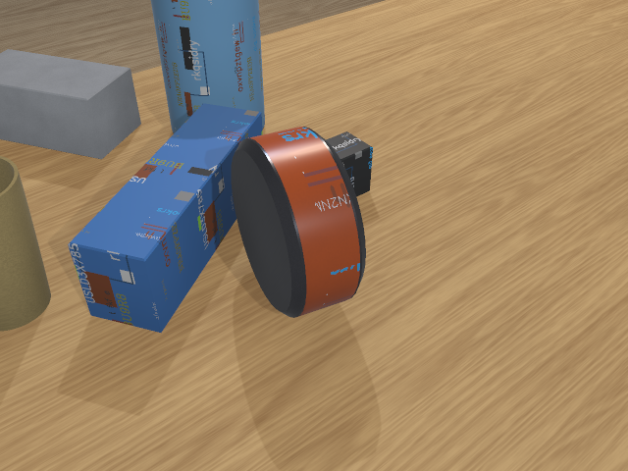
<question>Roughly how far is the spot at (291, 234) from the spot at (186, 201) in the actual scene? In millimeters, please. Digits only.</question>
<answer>73</answer>
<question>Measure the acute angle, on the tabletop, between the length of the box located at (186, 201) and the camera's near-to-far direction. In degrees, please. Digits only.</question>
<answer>17</answer>
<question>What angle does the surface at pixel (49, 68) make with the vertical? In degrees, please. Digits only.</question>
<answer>90</answer>
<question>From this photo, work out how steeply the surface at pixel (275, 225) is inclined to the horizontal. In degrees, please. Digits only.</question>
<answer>90</answer>
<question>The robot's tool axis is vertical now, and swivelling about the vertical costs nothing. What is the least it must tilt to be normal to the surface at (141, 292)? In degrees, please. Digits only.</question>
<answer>90</answer>
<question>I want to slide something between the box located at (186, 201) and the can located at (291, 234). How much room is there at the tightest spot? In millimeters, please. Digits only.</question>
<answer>12</answer>
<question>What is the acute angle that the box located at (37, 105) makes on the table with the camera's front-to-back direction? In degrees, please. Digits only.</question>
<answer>72</answer>
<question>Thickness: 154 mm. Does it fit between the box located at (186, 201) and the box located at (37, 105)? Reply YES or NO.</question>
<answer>NO</answer>
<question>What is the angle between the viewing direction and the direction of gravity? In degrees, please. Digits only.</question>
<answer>51</answer>
